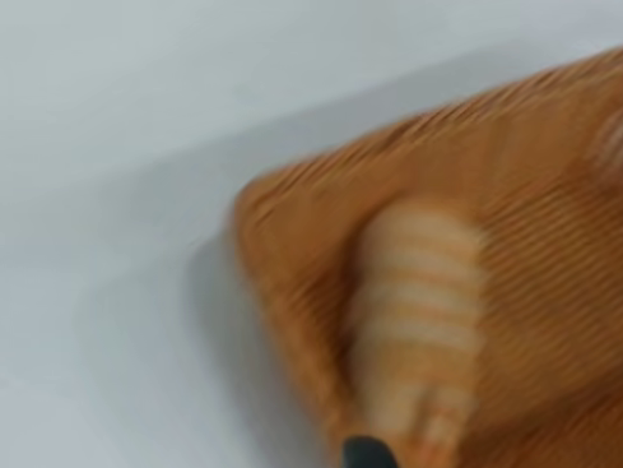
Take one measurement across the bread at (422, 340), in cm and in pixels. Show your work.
Actual size ≈ 6.5 cm
Endpoints: (351, 337), (483, 344)
Size in pixels = √((483 − 351)² + (344 − 337)²) = 132 px
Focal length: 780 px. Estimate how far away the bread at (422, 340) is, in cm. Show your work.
Depth = focal length × actual size ÷ size in pixels = 780 × 6.5 ÷ 132 = 38.4 cm
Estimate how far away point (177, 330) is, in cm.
41.4
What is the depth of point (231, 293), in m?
0.43
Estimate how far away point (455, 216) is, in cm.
40.2
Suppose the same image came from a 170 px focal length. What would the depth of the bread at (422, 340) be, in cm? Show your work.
Depth = focal length × actual size ÷ size in pixels = 170 × 6.5 ÷ 132 = 8.4 cm
